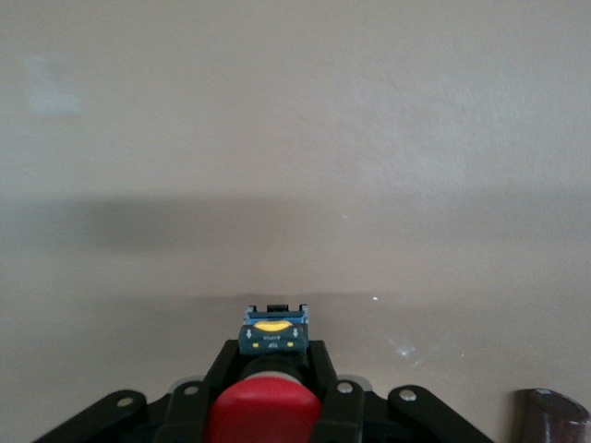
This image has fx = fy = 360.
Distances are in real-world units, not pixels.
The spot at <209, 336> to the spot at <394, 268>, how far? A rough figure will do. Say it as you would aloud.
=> eleven centimetres
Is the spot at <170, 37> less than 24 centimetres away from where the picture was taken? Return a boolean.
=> true
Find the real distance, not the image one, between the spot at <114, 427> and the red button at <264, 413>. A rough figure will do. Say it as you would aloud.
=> four centimetres
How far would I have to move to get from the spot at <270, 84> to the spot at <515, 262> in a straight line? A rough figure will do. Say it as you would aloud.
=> seventeen centimetres
